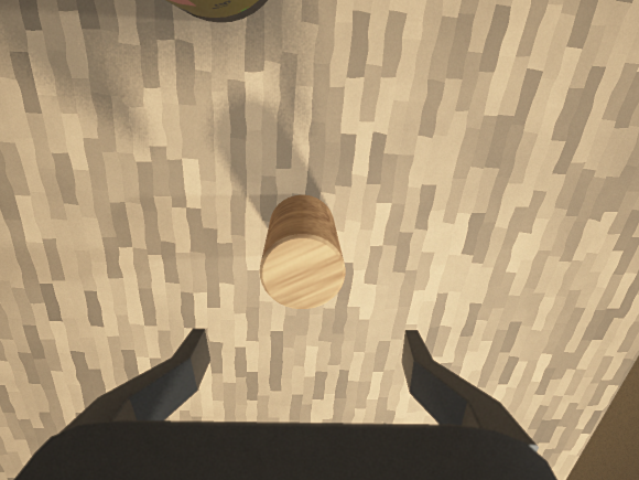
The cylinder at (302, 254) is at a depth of 6.0 inches.
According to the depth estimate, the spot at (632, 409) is 61.9 inches from the camera.
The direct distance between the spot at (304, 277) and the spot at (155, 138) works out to 4.3 inches.
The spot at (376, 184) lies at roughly 8.1 inches from the camera.
